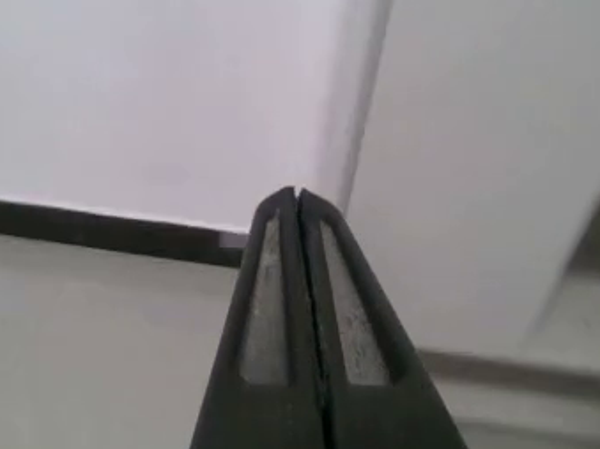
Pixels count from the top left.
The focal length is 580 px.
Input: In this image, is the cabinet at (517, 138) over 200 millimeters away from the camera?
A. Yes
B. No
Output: A
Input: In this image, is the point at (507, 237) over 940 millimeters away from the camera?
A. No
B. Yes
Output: A
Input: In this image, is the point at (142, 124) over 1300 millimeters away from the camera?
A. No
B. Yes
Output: A
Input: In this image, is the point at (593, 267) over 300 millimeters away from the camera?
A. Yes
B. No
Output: A
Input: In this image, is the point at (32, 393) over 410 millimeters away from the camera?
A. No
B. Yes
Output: B
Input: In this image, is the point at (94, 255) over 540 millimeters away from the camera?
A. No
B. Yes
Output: B
